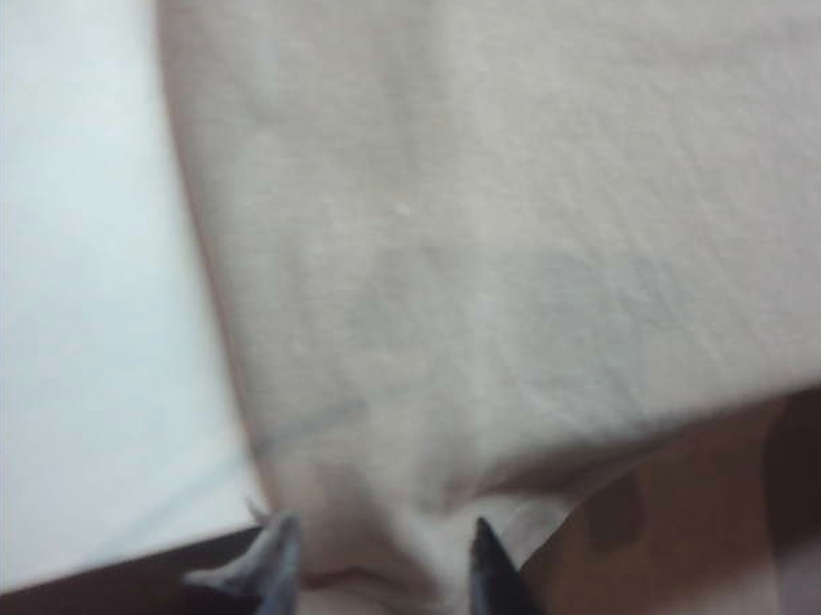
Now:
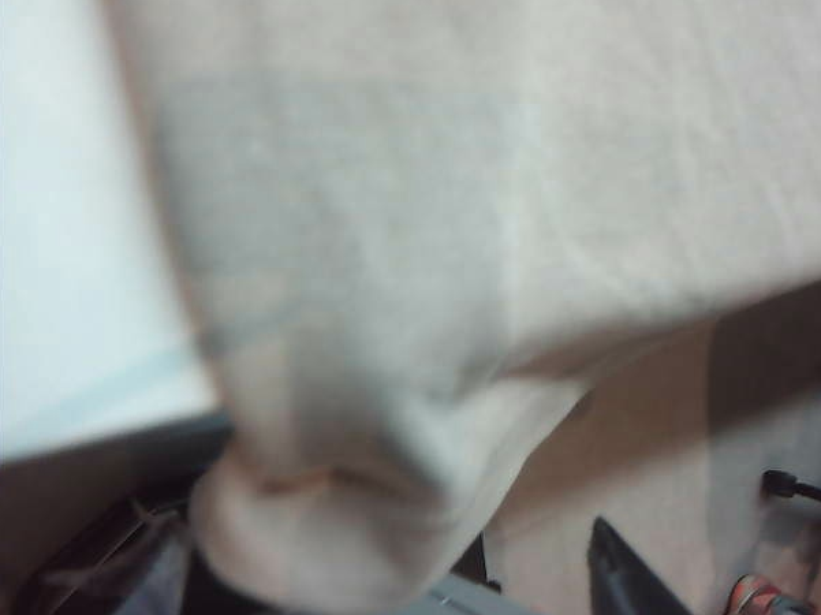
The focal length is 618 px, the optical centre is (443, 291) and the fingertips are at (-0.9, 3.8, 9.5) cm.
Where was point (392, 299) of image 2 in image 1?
[389, 438]
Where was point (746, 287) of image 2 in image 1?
[688, 413]
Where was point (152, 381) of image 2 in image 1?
[216, 489]
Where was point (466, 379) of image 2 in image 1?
[449, 495]
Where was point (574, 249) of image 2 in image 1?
[530, 393]
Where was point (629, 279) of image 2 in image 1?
[579, 412]
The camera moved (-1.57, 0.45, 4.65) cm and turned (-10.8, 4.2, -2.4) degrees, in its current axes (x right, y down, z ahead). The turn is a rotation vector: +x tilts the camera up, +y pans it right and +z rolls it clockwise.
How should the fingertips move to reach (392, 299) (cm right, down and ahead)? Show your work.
In image 1: (389, 438)
Lens distortion: small
With the camera's turn undone = (389, 438) rotated by (10.8, -4.2, 2.4) degrees = (341, 316)
Disparity in x = 341 − 392 = -51 px
Pixels from centre = 341 − 443 = -102 px
Depth = (focal length × move right − pixels from centre × move ahead) / disparity = (618 × (-1.57) − (-102) × 4.65) / (-51) = (-970.26 − (-474.3)) / (-51) = -495.96 / (-51) = 9.7 cm
Right of the camera = (x − centre x) × depth / focal length = (392 − 443) × 9.7 / 618 = -0.8 cm
Down from the camera = (y − centre y) × depth / focal length = (299 − 291) × 9.7 / 618 = 0.1 cm
Offset = (right, down, depth) − fingertips = (-0.8, 0.1, 9.7) − (-0.9, 3.8, 9.5) = (0.1, -3.7, 0.2) cm
Between the fingers? no
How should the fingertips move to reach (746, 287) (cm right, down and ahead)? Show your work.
In image 1: (688, 413)
Lens distortion: small
With the camera's turn undone = (688, 413) rotated by (10.8, -4.2, 2.4) degrees = (630, 302)
Disparity in x = 630 − 746 = -116 px
Pixels from centre = 630 − 443 = 187 px
Depth = (focal length × move right − pixels from centre × move ahead) / disparity = (618 × (-1.57) − 187 × 4.65) / (-116) = (-970.26 − 869.55) / (-116) = -1839.81 / (-116) = 15.9 cm
Right of the camera = (x − centre x) × depth / focal length = (746 − 443) × 15.9 / 618 = 7.8 cm
Down from the camera = (y − centre y) × depth / focal length = (287 − 291) × 15.9 / 618 = -0.1 cm
Offset = (right, down, depth) − fingertips = (7.8, -0.1, 15.9) − (-0.9, 3.8, 9.5) = (8.7, -3.9, 6.4) cm
Between the fingers? no
